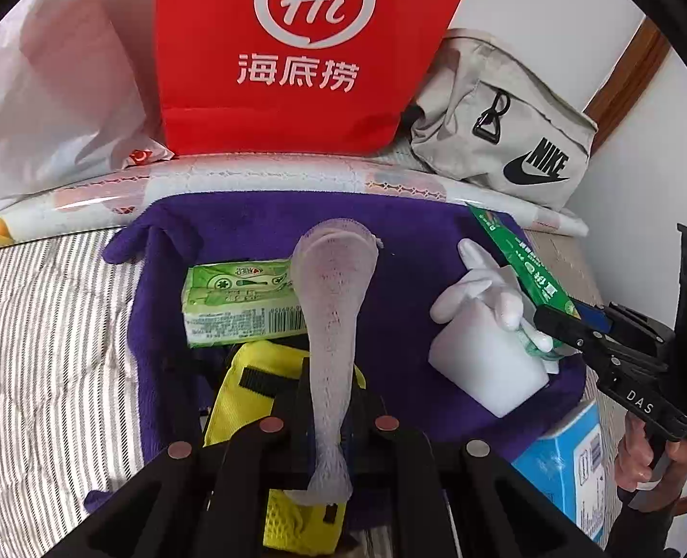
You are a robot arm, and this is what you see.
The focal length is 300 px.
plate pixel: no plate visible
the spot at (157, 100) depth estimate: 187 millimetres
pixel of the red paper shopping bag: (302, 54)
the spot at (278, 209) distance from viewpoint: 195 millimetres
